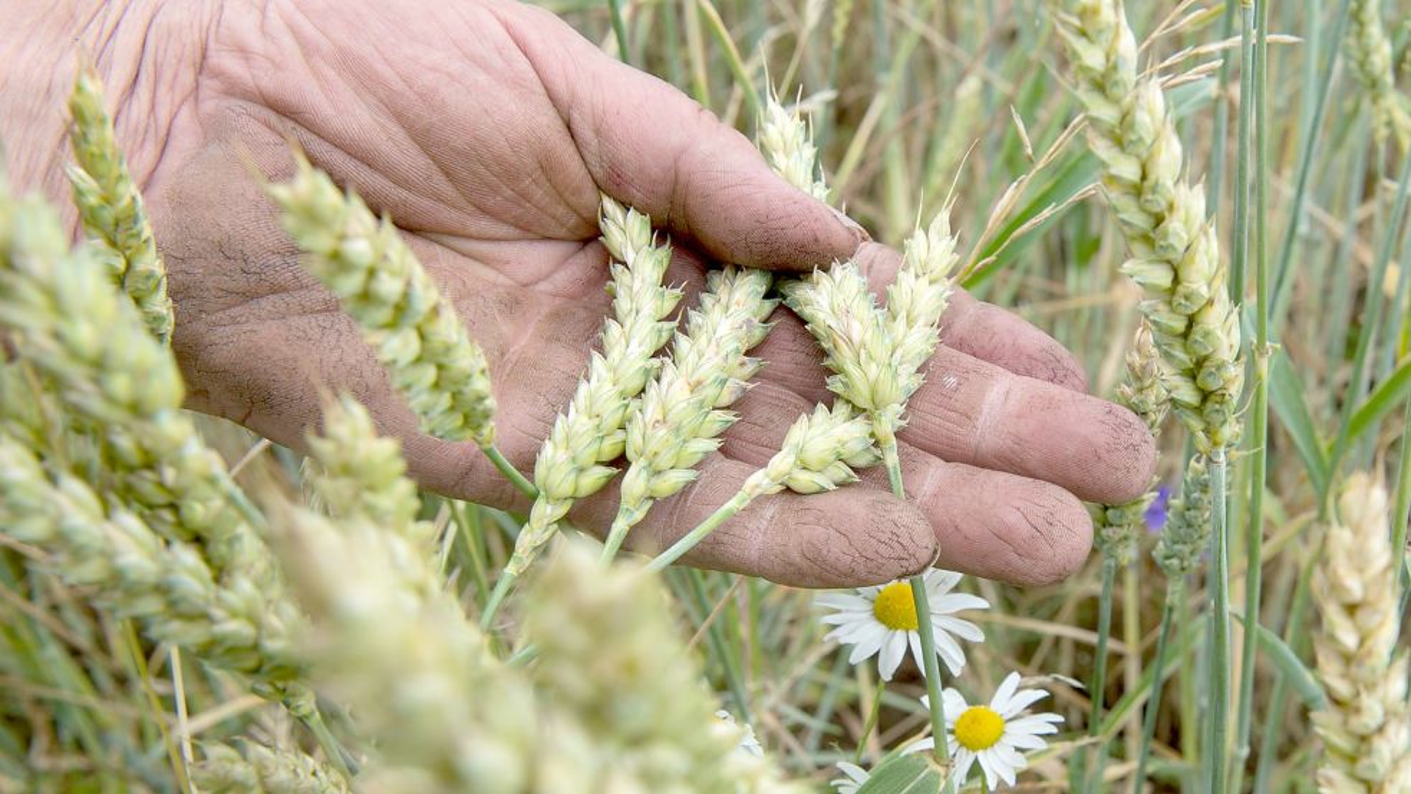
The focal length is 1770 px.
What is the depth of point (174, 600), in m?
0.256
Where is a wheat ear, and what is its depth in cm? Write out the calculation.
Pixel: (599, 385)
Edges: (487, 622), (650, 221)
Apparent size = √((650 - 487)² + (622 - 221)²) = 433 px
Actual size ≈ 8.9 cm
Distance from the camera = focal length · actual size / apparent size = 1770 · 8.9 / 433 = 36.4 cm
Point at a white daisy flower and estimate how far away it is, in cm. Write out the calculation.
Pixel: (900, 623)
Edges: (824, 622), (988, 605)
Apparent size = √((988 - 824)² + (622 - 605)²) = 165 px
Actual size ≈ 3.6 cm
Distance from the camera = focal length · actual size / apparent size = 1770 · 3.6 / 165 = 38.6 cm
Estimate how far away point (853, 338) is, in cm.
35.9
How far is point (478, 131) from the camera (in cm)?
41.8
